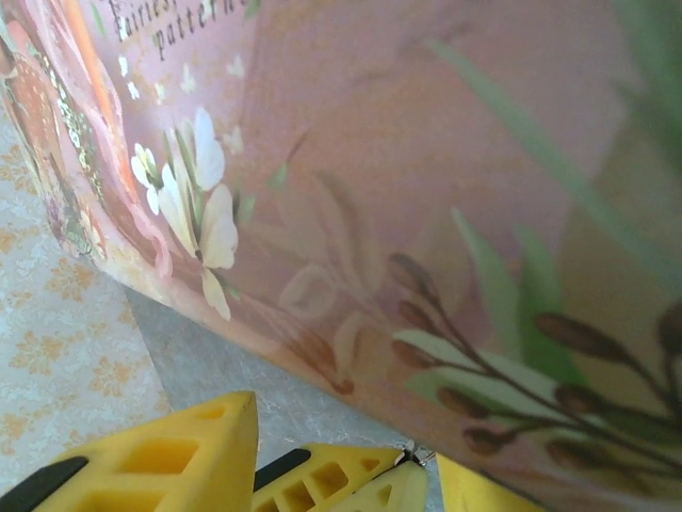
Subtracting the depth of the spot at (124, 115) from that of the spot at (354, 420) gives one hundred thirty-eight millimetres.
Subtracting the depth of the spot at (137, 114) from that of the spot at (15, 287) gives four hundred eighteen millimetres.
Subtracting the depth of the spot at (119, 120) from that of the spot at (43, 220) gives four hundred thirty-two millimetres.
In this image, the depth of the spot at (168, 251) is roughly eighty-five millimetres.
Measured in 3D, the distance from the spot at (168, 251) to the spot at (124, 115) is twenty-seven millimetres.
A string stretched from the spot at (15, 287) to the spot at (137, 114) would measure five hundred fifty-four millimetres.
